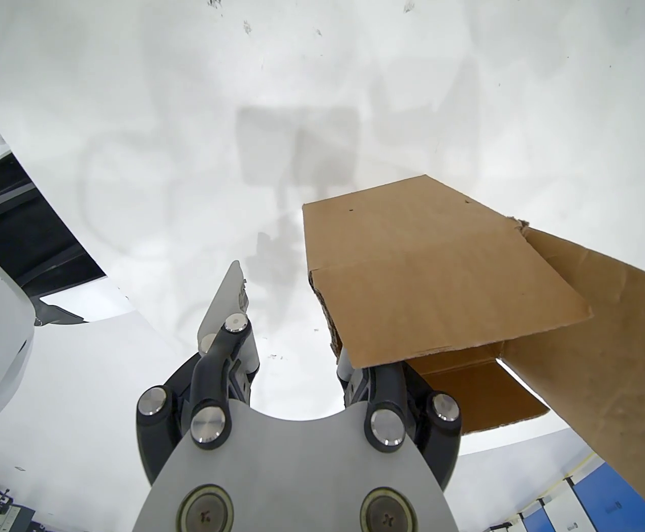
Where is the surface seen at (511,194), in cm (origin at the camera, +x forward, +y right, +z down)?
(16.3, 12.7, -4.8)

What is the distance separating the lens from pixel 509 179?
15.8 cm

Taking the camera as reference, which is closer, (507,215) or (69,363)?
(507,215)

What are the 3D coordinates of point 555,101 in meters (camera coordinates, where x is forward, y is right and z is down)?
(0.133, 0.136, -0.096)

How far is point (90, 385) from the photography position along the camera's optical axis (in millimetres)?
1321

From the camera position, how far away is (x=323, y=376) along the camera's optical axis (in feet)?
0.857

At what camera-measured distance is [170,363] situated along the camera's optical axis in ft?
4.193

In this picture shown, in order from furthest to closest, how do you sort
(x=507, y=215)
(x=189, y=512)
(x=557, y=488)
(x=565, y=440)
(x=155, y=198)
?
(x=557, y=488), (x=565, y=440), (x=507, y=215), (x=155, y=198), (x=189, y=512)

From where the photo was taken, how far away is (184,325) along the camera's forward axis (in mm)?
208

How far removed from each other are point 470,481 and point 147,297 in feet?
13.059

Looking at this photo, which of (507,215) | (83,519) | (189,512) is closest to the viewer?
(189,512)

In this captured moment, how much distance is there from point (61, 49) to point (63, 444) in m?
2.966

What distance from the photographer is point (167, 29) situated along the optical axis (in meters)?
0.103

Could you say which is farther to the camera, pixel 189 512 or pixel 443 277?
pixel 443 277

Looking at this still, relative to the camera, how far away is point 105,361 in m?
1.226

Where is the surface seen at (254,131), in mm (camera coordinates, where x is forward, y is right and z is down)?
(132, -39, -74)

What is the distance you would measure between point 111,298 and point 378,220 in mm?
727

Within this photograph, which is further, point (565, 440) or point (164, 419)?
point (565, 440)

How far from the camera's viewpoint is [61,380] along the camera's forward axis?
1290mm

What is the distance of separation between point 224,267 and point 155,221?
0.054 metres

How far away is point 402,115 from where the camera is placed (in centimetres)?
13.3

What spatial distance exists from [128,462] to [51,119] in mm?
2899

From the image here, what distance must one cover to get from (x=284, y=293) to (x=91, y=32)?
18.6 cm
